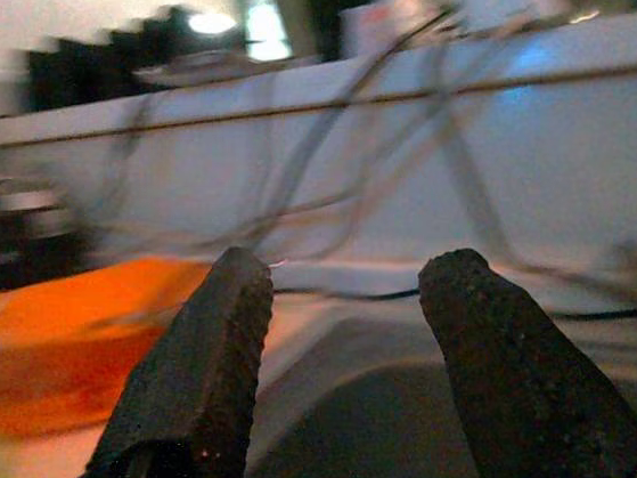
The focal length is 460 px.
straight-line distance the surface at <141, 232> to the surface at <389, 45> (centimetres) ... 37
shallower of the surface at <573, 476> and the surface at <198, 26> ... surface at <573, 476>
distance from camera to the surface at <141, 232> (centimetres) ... 58
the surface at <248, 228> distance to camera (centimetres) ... 49
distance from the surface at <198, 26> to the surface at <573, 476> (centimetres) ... 63
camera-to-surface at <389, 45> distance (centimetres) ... 39
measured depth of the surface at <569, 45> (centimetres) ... 33
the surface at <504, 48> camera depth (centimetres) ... 34
